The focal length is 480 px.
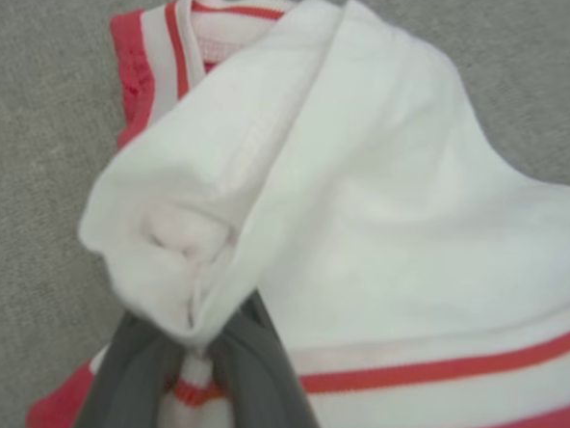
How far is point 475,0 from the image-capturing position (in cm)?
18.8

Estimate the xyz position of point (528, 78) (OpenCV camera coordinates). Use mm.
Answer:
(81, -46, 180)

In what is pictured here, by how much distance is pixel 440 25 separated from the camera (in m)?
0.179

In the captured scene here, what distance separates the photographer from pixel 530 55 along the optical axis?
0.605ft

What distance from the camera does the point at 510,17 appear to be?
0.620 feet

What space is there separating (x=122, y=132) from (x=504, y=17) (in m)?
0.144

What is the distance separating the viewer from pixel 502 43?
0.183 m

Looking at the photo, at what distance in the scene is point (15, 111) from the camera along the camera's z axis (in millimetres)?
137

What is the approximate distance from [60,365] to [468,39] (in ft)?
0.560

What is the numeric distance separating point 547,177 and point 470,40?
0.053 metres

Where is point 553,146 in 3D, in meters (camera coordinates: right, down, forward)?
(0.084, -0.022, 0.172)

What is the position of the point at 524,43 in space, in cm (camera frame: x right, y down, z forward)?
(8.3, -6.0, 18.6)

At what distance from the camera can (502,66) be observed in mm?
179

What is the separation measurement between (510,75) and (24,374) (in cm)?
18.1

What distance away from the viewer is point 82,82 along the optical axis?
0.471 feet

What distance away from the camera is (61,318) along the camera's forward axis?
0.395 feet

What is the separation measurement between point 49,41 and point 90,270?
8.1 centimetres
